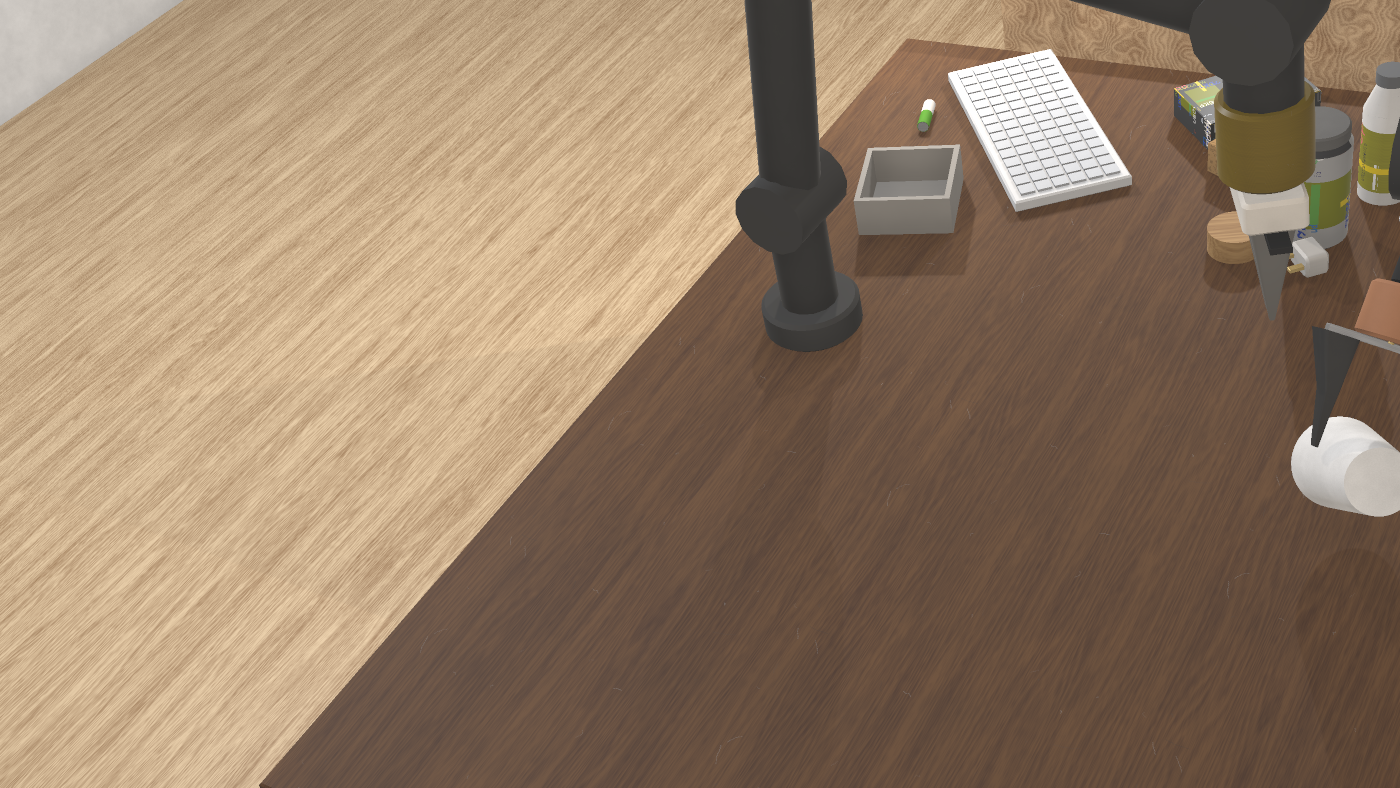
Distance of the cup at (1348, 469) from the lens?
A. 1.98 m
B. 0.87 m
C. 1.32 m

C

When you look at this picture and think about how far things are from the camera, which would you say is nearer, pixel (263, 14) or the keyboard at (1037, 131)?
A. pixel (263, 14)
B. the keyboard at (1037, 131)

B

Compared with the tray at (909, 190), is the charger at (1308, 257) closer to the camera?
A. No
B. Yes

B

How much distance separates the camera from pixel (785, 323)?
A. 0.86 m
B. 1.72 m

B

Who's closer to the camera, pixel (767, 167) or pixel (1371, 75)?
A. pixel (1371, 75)
B. pixel (767, 167)

B

What's the distance from my viewpoint to pixel (1322, 79)?
A. 10.78 m
B. 2.26 m
C. 4.94 m

B

Depth to pixel (867, 491), please.
A. 1.04 m
B. 0.45 m
C. 0.69 m
D. 1.56 m

D

What is the distance between the charger at (1308, 257) and the cup at (1348, 469), measured point to point?
A. 0.41 m
B. 0.83 m

A

